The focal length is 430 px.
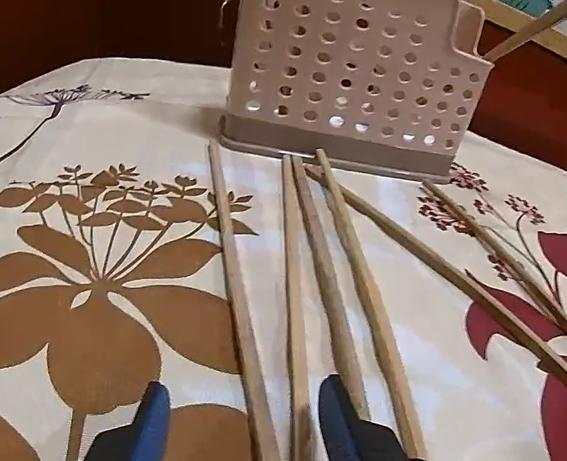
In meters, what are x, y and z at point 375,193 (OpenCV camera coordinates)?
(0.062, -0.026, 0.281)

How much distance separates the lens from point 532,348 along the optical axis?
18.2cm

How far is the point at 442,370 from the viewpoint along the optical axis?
16.2 cm

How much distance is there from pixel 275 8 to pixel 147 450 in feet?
0.80

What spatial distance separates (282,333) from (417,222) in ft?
0.45

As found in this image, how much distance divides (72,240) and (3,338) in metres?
0.06

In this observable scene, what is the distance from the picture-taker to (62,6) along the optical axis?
0.70m

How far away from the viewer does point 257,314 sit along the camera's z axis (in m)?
0.17

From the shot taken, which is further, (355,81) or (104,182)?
(355,81)

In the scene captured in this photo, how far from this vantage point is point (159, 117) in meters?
0.32

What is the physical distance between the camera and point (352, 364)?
15.1 centimetres

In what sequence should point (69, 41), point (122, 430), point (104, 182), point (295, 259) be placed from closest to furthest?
point (122, 430) < point (295, 259) < point (104, 182) < point (69, 41)

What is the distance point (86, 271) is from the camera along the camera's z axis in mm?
168

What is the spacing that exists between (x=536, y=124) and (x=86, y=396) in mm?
757

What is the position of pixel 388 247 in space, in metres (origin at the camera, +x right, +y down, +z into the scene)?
(0.058, 0.008, 0.231)

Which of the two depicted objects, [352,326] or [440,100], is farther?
[440,100]

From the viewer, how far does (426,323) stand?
18.4 centimetres

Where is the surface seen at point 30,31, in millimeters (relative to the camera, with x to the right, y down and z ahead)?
(-472, -409, 656)

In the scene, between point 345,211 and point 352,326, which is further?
point 345,211

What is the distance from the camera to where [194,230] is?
0.21 metres

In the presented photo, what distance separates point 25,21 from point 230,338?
2.641 ft

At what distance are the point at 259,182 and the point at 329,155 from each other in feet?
0.21

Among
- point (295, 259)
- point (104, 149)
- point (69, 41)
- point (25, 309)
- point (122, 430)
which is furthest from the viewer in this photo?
point (69, 41)
